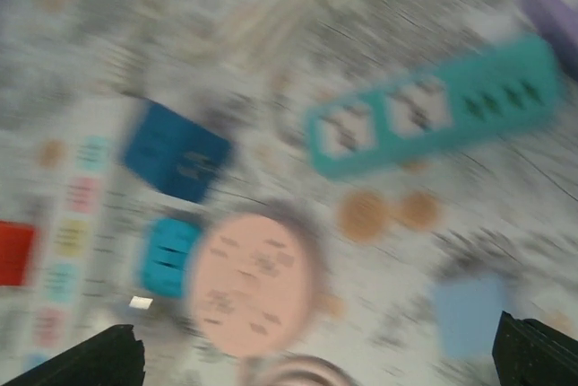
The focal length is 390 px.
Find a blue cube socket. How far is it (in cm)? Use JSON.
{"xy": [173, 235], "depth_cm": 32.9}
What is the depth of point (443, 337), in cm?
21.6
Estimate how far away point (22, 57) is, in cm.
53.4
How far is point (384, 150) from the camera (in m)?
0.25
